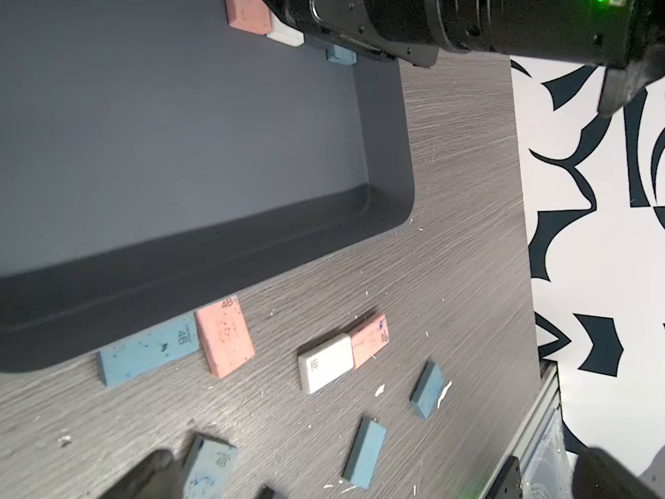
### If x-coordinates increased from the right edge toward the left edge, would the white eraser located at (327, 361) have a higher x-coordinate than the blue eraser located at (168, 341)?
No

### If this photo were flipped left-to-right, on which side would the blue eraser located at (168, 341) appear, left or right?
Right

